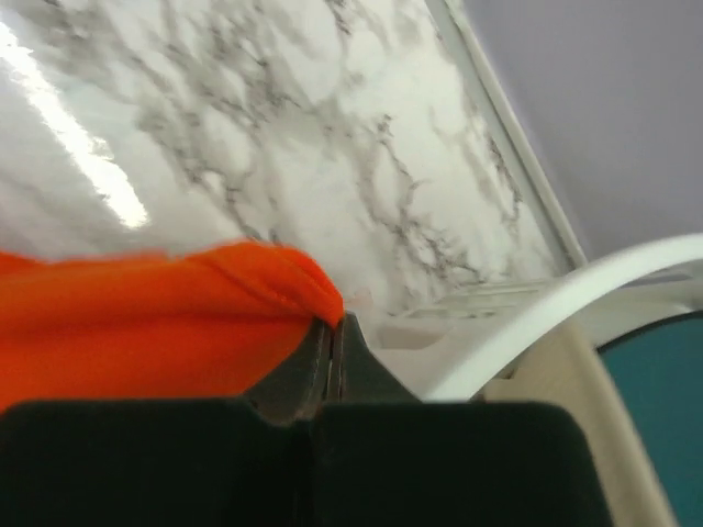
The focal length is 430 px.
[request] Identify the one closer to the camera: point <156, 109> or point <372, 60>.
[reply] point <156, 109>
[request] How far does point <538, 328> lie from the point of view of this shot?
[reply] approximately 13.9 centimeters
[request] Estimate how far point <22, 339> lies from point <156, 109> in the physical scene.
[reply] approximately 14.7 centimeters
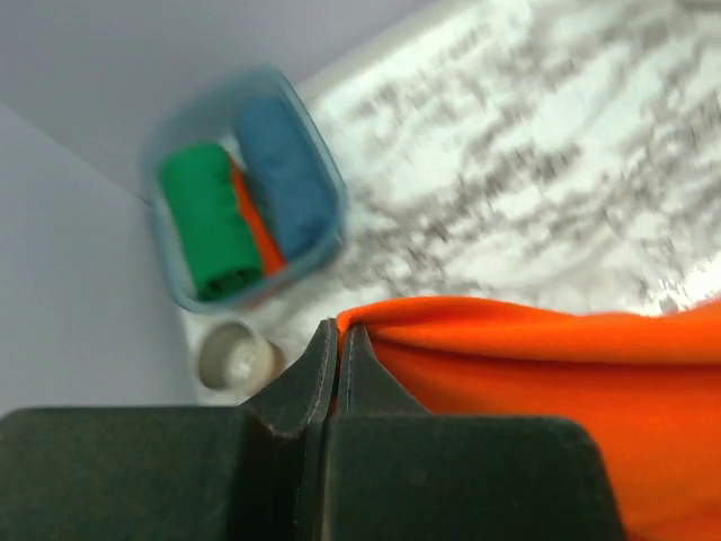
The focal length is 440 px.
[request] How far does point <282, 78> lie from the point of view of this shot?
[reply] approximately 62.8 centimeters
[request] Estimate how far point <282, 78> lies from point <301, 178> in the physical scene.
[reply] approximately 17.8 centimeters
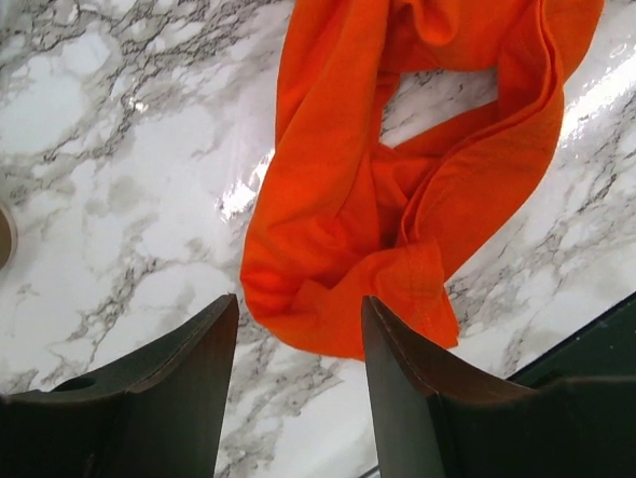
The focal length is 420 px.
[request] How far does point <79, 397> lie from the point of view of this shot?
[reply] approximately 6.2 centimeters
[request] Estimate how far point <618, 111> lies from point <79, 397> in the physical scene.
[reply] approximately 30.4 centimeters
